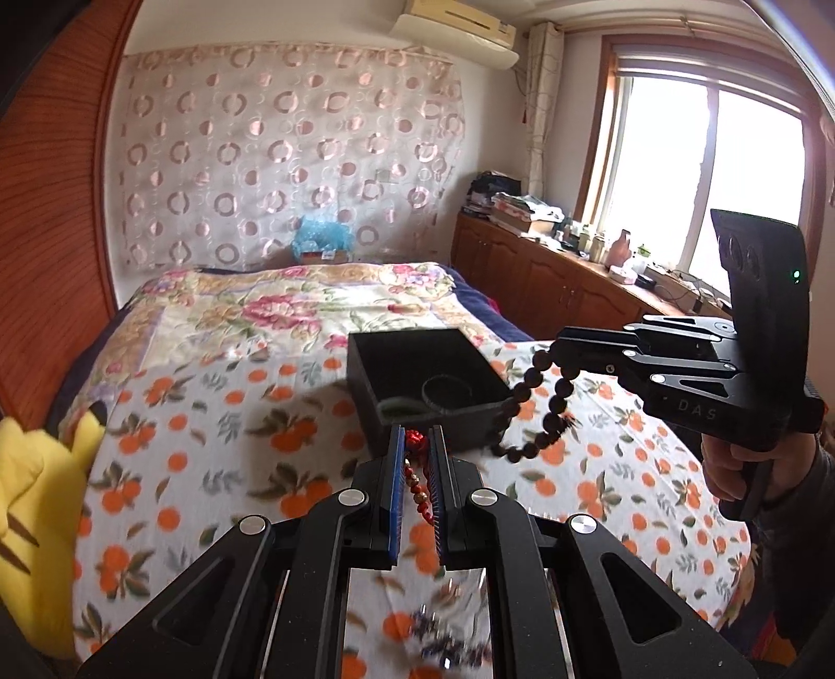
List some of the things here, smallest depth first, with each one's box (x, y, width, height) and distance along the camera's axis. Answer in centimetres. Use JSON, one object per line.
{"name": "floral quilt", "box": [73, 265, 682, 414], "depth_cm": 28.1}
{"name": "dark bangle", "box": [421, 374, 52, 41], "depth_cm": 33.0}
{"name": "black box", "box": [347, 329, 164, 128], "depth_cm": 33.9}
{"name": "floral quilt", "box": [59, 263, 440, 176], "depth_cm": 87.9}
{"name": "pink bottle", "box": [605, 229, 26, 40], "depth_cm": 135.6}
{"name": "wooden cabinet", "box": [451, 215, 230, 125], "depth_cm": 162.4}
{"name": "blue plastic bag", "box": [292, 216, 62, 45], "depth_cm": 185.6}

